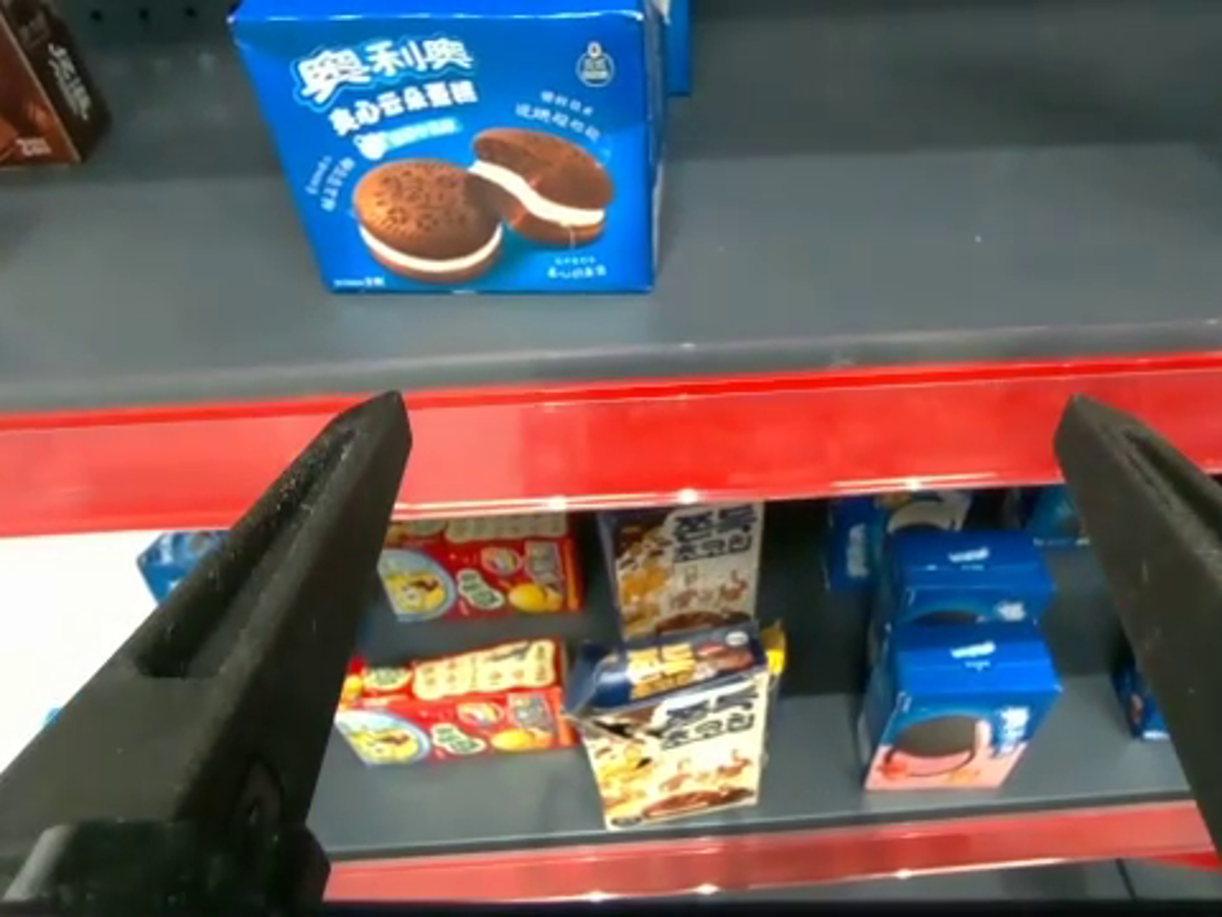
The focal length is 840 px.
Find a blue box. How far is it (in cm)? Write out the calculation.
Pixel: (459, 110)
Edges: (278, 146), (660, 146)
Size in pixels = 660 - 278 = 382 px
Real size ≈ 11.0 cm
Depth = focal length × real size / size in pixels = 840 × 11.0 / 382 = 24.2 cm
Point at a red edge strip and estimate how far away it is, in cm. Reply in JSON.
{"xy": [846, 431], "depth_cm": 25.6}
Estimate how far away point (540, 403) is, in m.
0.246
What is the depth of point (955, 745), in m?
0.517
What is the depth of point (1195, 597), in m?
0.093
